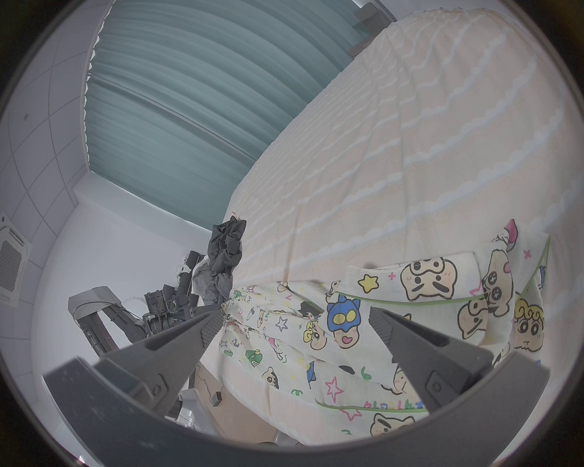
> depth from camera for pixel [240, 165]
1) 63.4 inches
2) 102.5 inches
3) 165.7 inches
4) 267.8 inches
1
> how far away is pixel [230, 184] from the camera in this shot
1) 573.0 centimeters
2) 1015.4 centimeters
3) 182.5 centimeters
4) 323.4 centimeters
3
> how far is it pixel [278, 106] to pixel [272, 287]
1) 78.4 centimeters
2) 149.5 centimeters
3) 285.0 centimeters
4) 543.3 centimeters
2
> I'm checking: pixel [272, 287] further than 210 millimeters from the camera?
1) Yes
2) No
1
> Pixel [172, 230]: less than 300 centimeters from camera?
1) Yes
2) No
1
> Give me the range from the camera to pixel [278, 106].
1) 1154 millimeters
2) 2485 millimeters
1
